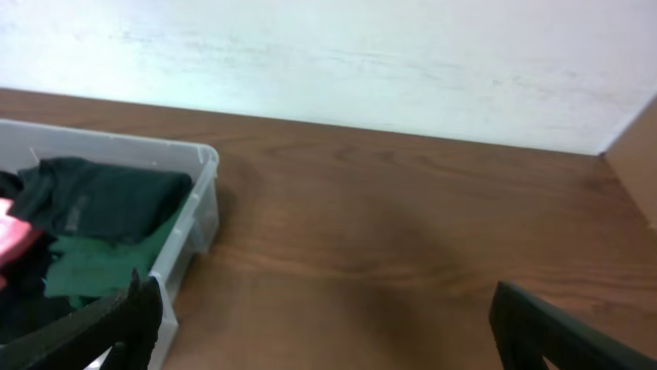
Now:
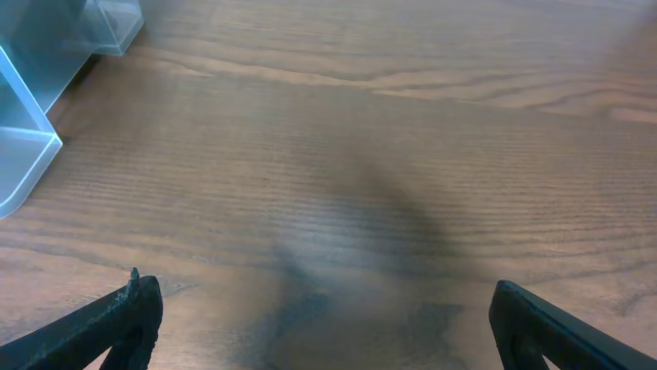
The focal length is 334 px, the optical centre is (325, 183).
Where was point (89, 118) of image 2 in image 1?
[191, 305]
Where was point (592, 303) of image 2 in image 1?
out of view
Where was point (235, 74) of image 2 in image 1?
[276, 268]
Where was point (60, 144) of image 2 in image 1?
[176, 326]
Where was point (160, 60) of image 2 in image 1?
[230, 256]
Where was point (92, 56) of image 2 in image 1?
[192, 256]
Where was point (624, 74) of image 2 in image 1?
[538, 261]
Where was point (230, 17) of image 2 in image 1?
[272, 218]
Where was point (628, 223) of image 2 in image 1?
out of view
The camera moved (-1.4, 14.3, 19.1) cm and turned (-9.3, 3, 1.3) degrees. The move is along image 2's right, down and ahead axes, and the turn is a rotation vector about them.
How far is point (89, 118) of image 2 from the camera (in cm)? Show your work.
In image 1: (191, 305)
Lens distortion: small
Corrected for the turn = (191, 305) rotated by (9.3, -3, -1.3) degrees = (179, 252)
Parallax in y = 252 - 118 = 134 px
Pixels from centre = 252 - 183 = 69 px
Depth = (focal length * move down - pixels from centre * move ahead) / parallax = (334 * 14.3 - 69 * 19.1) / 134 = (4776.2 - 1317.9) / 134 = 3458.3 / 134 = 25.8 cm
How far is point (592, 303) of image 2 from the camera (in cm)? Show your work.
In image 1: out of view, so can't triangulate
Estimated depth ≈ 20.7 cm
